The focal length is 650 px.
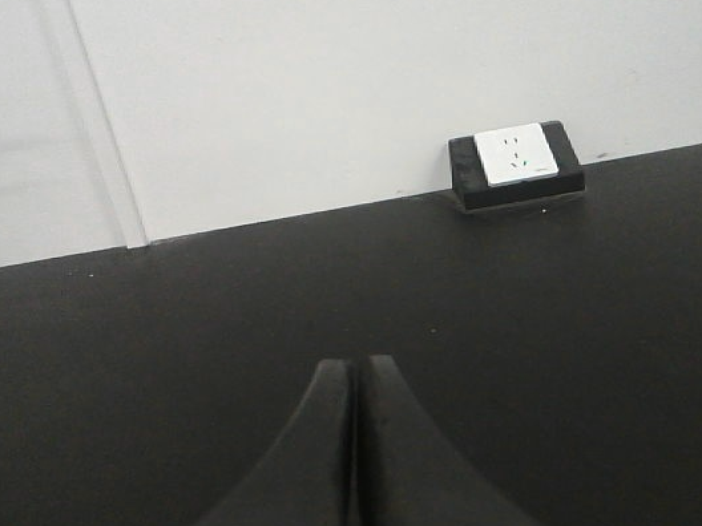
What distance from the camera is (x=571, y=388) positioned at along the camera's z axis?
46.7cm

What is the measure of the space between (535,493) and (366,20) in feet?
1.91

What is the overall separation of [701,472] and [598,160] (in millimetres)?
566

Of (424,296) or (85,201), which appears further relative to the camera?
(85,201)

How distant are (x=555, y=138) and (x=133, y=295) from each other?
532 mm

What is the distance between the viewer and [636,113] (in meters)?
0.85

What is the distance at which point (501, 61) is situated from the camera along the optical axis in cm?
81.0

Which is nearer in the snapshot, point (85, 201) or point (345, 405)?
point (345, 405)

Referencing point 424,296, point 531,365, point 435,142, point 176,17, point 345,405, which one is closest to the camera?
point 345,405

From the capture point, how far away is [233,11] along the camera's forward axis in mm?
768

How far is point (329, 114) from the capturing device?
0.83 meters

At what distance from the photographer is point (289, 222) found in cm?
85.7

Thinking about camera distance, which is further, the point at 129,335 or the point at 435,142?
the point at 435,142

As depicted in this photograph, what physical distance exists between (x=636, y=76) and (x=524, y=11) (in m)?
0.17

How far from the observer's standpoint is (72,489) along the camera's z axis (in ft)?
1.48

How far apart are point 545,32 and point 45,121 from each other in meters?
0.62

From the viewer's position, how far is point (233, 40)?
78.2 centimetres

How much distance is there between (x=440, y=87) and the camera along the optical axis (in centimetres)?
81.8

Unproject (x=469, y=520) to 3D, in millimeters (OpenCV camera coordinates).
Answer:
(12, 27, 70)

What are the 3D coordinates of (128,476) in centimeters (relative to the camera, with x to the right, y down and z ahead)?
(-15.1, 14.5, 45.8)

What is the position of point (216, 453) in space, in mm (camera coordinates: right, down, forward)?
(-94, 133, 469)

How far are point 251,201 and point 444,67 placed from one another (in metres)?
0.30

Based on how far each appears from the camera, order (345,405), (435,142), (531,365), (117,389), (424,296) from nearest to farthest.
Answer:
1. (345,405)
2. (531,365)
3. (117,389)
4. (424,296)
5. (435,142)
